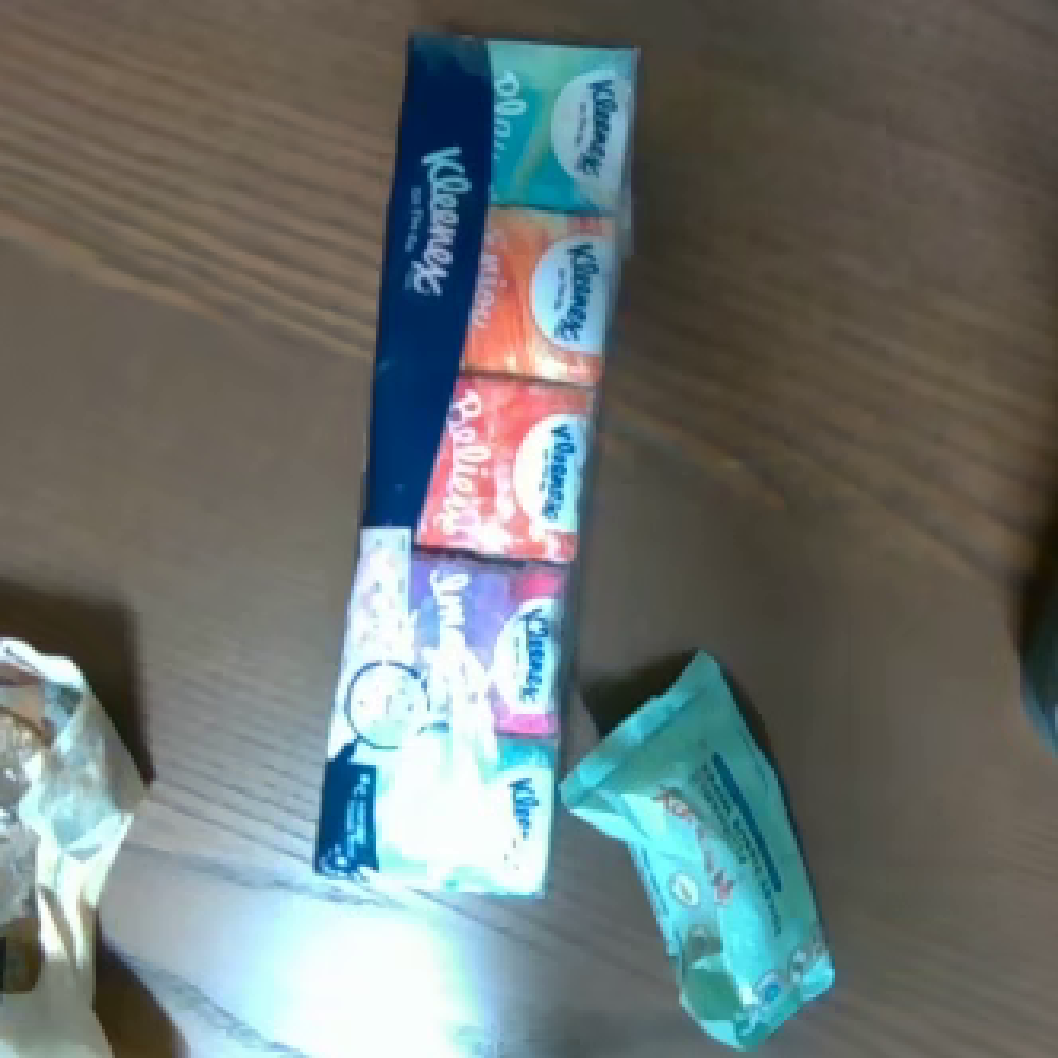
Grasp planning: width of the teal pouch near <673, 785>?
55 mm
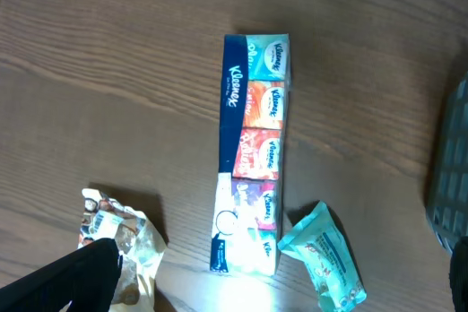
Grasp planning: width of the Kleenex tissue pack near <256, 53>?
69 mm
